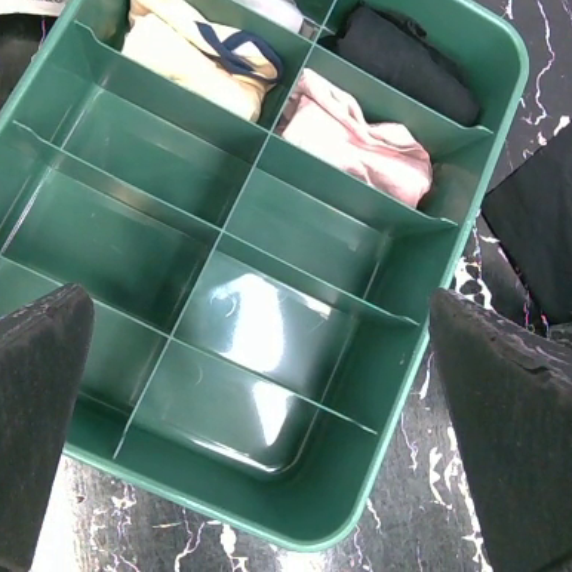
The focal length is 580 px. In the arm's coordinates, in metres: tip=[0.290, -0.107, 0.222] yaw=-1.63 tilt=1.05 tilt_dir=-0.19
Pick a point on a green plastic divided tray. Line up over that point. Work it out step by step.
Green plastic divided tray: at (239, 507)
Where the gripper would land: (190, 310)
Offset right in the image ~ 0.021 m
Offset up in the image ~ -0.095 m
Image right, in the arm's axes = (cos(yaw), sin(yaw)) = (cos(-1.63), sin(-1.63)) = (-0.059, -0.998)
Image up, in the arm's axes = (-sin(yaw), cos(yaw)) = (0.998, -0.059)
Move = offset right * image right + offset up * image up = 0.021 * (-0.059, -0.998) + (-0.095) * (0.998, -0.059) = (-0.096, -0.015) m
Goal = tip + move = (0.290, -0.107) + (-0.096, -0.015) = (0.194, -0.122) m
Distance to move = sqrt((-0.096)**2 + (-0.015)**2) = 0.097 m
Lined up already (within 0.02 m)? 0.097 >= 0.02, so no
